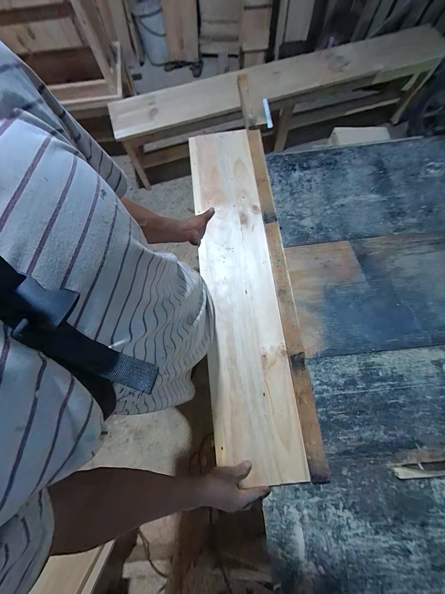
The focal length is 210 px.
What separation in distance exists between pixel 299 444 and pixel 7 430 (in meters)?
0.569

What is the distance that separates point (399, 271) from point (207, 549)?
1.437 meters

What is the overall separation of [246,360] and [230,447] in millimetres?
215

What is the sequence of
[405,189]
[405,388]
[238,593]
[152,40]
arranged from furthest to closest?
[152,40] → [238,593] → [405,189] → [405,388]

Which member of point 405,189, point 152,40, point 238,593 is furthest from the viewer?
point 152,40

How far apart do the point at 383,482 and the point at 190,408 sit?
1.017 metres

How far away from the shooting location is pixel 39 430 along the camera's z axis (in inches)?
6.08

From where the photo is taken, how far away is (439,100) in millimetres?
1468

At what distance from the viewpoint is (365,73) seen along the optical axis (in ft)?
4.007

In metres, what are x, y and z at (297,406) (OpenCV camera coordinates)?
(0.191, 0.276, 0.534)

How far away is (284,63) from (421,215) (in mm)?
1151

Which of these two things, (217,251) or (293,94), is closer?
(217,251)

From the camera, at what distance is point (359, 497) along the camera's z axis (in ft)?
1.656

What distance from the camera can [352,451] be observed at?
0.529m

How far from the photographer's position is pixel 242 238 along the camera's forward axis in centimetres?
68.3

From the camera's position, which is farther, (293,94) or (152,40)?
(152,40)

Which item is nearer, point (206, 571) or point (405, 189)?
point (405, 189)

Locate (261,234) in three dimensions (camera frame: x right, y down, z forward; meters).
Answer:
(0.122, -0.198, 0.672)

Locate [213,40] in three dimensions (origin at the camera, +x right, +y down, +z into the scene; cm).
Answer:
(-7.8, -231.2, 190.1)

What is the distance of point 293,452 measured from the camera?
0.514 m

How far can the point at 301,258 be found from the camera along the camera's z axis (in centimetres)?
67.7

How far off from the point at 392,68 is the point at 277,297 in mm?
1708

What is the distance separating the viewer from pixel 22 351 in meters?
0.139
